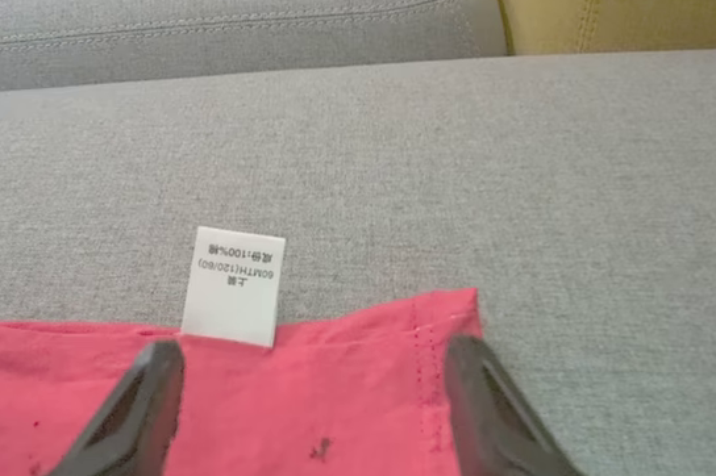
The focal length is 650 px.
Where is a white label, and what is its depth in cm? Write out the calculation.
Location: (234, 287)
Edge pixels: (189, 278), (279, 293)
Apparent size = sqrt((279 - 189)^2 + (293 - 278)^2) = 91 px
True size: about 2.8 cm
Depth = focal length * true size / apparent size = 650 * 2.8 / 91 = 20.0 cm
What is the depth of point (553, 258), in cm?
20.7
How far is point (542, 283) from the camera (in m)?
0.200
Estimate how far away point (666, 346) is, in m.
0.181
